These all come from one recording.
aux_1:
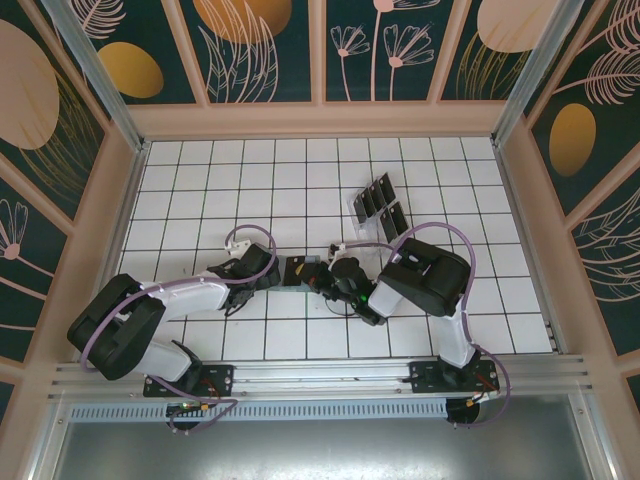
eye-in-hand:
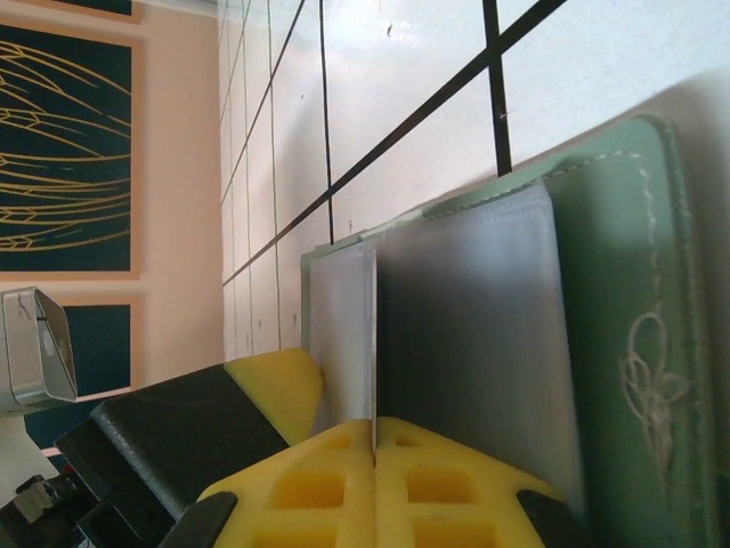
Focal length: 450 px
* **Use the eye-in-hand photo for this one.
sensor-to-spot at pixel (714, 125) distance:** 5.2 centimetres
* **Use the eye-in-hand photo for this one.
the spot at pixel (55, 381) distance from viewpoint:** 16.9 centimetres
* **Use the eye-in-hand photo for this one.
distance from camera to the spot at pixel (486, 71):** 8.9 centimetres
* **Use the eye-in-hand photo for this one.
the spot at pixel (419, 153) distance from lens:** 11.4 centimetres
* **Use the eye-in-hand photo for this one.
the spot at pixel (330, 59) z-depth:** 17.6 centimetres
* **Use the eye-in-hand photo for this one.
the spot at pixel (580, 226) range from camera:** 6.4 centimetres
